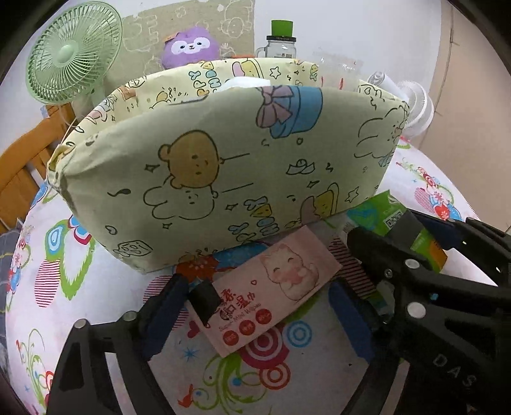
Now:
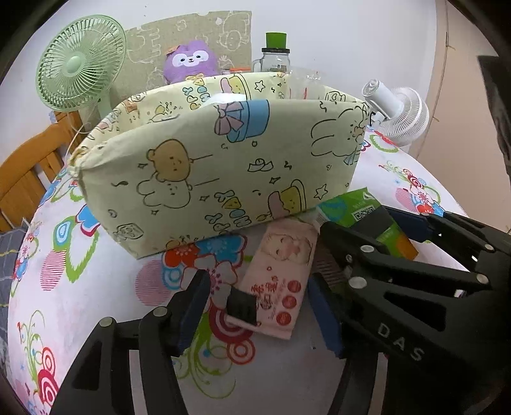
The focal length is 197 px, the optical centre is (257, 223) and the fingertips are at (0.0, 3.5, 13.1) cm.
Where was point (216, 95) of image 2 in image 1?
[233, 79]
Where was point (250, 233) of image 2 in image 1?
[275, 240]
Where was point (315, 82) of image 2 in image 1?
[352, 73]
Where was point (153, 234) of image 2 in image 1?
[163, 250]
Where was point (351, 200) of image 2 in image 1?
[380, 206]
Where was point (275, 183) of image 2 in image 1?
[313, 187]
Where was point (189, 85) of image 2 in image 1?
[196, 68]
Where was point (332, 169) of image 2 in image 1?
[367, 171]
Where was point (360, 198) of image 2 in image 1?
[387, 203]
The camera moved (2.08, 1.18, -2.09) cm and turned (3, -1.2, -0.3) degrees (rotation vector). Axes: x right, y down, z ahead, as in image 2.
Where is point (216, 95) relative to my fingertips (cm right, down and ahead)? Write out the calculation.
In image 1: (233, 79)
Lens distortion: too large to triangulate
Depth ≈ 12.8 cm
Right of the camera ≈ -3.2 cm
Down from the camera ≈ -10.0 cm
From the fingertips = (right, down, depth) - fingertips = (-3.2, -10.0, 12.8) - (0.0, 3.5, 13.1) = (-3.2, -13.5, -0.3) cm
Between the fingers? no
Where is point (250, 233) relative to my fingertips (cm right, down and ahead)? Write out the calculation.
In image 1: (275, 240)
Lens distortion: small
Corrected for the turn = (275, 240) rotated by (-3, 1.2, 0.3) degrees = (279, 251)
Shift in x = 279 - 250 = 29 px
Pixels from centre = 279 - 257 = 22 px
Depth = (focal length × move right - pixels from centre × move ahead) / shift = (197 × 2.08 - 22 × (-2.09)) / 29 = (409.76 - (-45.98)) / 29 = 455.74 / 29 = 15.7 cm
Right of the camera = (x - centre x) × depth / focal length = (250 - 257) × 15.7 / 197 = -0.6 cm
Down from the camera = (y - centre y) × depth / focal length = (233 - 223) × 15.7 / 197 = 0.8 cm
From the fingertips = (right, down, depth) - fingertips = (-0.6, 0.8, 15.7) - (0.0, 3.5, 13.1) = (-0.6, -2.7, 2.6) cm
Between the fingers? no
